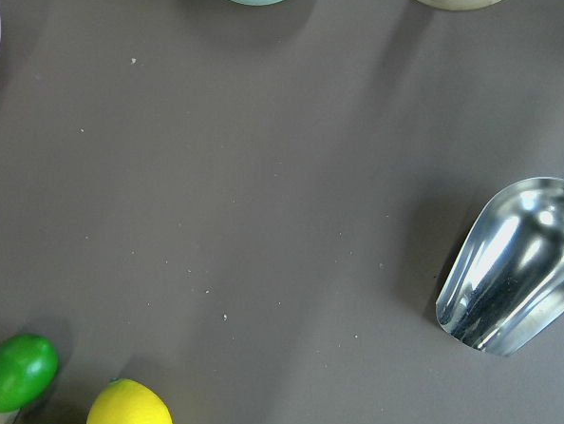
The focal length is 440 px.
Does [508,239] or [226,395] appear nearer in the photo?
[508,239]

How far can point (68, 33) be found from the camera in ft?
1.41

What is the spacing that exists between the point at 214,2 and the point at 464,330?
0.37 meters

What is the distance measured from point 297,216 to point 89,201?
7.63 inches

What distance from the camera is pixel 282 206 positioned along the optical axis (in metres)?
0.39

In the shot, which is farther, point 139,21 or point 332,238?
point 139,21

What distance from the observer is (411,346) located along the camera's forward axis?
0.37 m

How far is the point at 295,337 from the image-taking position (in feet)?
1.23

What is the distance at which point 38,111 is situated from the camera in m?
0.42

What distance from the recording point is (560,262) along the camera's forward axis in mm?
335

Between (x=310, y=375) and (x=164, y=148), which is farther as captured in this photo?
(x=164, y=148)

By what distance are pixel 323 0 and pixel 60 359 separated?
1.333ft

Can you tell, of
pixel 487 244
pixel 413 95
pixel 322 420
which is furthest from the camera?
pixel 413 95

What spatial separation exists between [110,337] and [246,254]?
0.465 ft

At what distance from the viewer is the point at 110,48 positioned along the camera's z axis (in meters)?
0.42

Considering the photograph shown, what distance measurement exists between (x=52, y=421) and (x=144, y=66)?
0.33 meters

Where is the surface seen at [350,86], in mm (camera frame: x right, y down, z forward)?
(62, -114, 396)

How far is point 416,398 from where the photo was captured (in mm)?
361

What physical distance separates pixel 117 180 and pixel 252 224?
5.27 inches

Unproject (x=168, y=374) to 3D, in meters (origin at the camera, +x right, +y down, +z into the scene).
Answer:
(-0.099, 0.141, 0.383)

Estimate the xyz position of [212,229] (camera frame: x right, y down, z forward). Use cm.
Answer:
(-6.3, 1.6, 39.3)

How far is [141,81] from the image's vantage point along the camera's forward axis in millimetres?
417

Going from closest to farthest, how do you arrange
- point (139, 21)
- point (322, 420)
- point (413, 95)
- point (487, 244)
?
1. point (487, 244)
2. point (322, 420)
3. point (413, 95)
4. point (139, 21)
